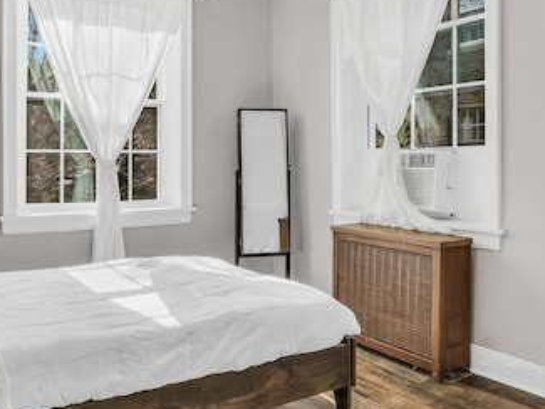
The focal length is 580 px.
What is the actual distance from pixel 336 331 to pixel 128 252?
2081 mm

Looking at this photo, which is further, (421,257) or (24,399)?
(421,257)

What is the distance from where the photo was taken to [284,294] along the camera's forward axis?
2.64 metres

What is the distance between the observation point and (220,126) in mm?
4552

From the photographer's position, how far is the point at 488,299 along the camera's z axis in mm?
3201

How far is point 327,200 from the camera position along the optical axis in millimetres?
4311

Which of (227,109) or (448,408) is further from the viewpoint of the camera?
(227,109)

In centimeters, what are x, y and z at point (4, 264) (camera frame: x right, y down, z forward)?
(-171, 37, 376)

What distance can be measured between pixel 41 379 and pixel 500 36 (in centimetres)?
267

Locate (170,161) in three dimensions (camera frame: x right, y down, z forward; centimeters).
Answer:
(-78, -33, 445)

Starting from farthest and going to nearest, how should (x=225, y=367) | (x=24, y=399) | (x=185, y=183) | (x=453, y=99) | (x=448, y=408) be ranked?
(x=185, y=183), (x=453, y=99), (x=448, y=408), (x=225, y=367), (x=24, y=399)

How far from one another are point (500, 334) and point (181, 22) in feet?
9.90

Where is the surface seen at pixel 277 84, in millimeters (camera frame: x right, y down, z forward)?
(43, -993, 4736)

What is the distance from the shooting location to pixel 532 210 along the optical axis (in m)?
2.96

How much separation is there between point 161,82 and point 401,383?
272 cm

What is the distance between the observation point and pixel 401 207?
359 centimetres

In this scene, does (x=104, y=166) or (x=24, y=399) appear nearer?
(x=24, y=399)

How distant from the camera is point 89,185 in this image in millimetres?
4086

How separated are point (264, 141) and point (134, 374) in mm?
2672

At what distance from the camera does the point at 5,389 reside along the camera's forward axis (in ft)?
6.20

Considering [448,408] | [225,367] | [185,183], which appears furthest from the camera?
[185,183]

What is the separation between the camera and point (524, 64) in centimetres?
293

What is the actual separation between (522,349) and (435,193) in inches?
37.0
